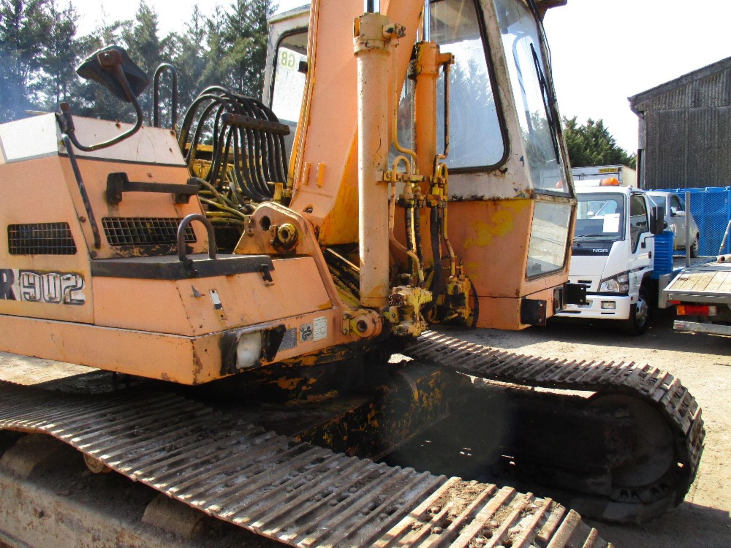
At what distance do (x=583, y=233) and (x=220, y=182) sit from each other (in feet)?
21.1

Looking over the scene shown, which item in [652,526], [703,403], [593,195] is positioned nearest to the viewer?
[652,526]

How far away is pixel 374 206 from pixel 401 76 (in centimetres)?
77

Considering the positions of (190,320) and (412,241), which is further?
(412,241)

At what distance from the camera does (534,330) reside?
9406 mm

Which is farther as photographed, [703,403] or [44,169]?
[703,403]

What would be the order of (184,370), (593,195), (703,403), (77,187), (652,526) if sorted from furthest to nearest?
(593,195), (703,403), (652,526), (77,187), (184,370)

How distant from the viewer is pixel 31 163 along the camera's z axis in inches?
111

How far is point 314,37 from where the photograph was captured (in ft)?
10.4

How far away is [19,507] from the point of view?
2.82m

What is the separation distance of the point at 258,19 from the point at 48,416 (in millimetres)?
27560

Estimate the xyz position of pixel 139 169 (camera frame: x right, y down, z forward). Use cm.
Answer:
(-104, -48, 298)

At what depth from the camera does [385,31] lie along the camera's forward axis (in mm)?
2631

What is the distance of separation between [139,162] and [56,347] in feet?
2.97

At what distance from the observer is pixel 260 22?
2712 centimetres

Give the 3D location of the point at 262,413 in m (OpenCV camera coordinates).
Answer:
(-0.48, 0.65, 3.00)

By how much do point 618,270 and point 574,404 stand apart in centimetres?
512

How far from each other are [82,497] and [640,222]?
27.9 ft

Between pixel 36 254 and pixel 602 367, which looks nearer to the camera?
pixel 36 254

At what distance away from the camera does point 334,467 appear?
2361mm

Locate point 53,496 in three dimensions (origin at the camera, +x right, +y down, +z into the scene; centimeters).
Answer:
(-129, 92, 267)

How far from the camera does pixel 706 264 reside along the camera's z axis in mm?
9859

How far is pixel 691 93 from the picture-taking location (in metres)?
18.8
